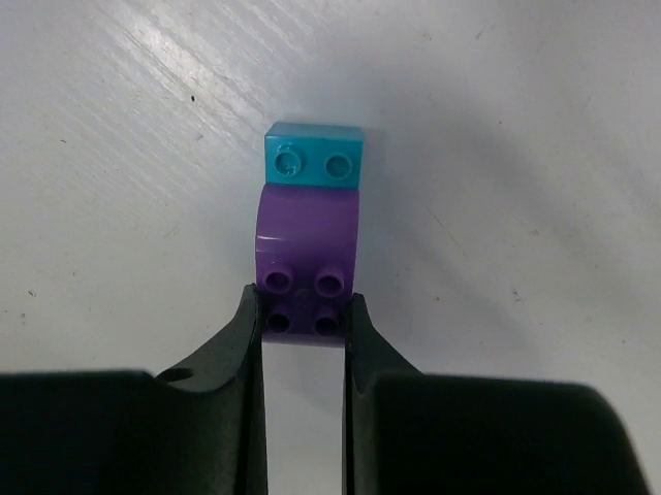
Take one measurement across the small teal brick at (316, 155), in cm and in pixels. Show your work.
Real span ≈ 3.0 cm
Endpoints: (265, 152), (361, 158)
Span in pixels = sqrt((361 - 265)^2 + (158 - 152)^2) = 96 px
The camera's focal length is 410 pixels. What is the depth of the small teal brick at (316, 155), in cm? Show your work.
Depth = focal length * real span / span in pixels = 410 * 3.0 / 96 = 12.8 cm
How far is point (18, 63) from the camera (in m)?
0.14
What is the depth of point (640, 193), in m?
0.15
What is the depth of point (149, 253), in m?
0.17
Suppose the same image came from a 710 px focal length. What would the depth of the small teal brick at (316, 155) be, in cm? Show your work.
Depth = focal length * real span / span in pixels = 710 * 3.0 / 96 = 22.2 cm
